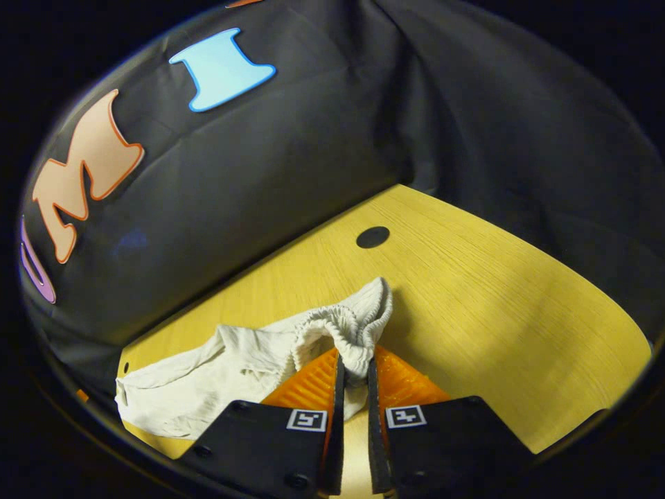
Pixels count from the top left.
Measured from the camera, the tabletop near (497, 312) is 15.2cm away.
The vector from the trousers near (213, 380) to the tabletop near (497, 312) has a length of 34.4cm.
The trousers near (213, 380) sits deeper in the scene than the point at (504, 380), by 11.2cm.
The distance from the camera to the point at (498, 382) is 10.4cm.
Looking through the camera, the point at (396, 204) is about 38.2cm away.
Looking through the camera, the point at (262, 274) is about 39.1cm away.
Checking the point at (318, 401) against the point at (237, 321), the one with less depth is the point at (318, 401).
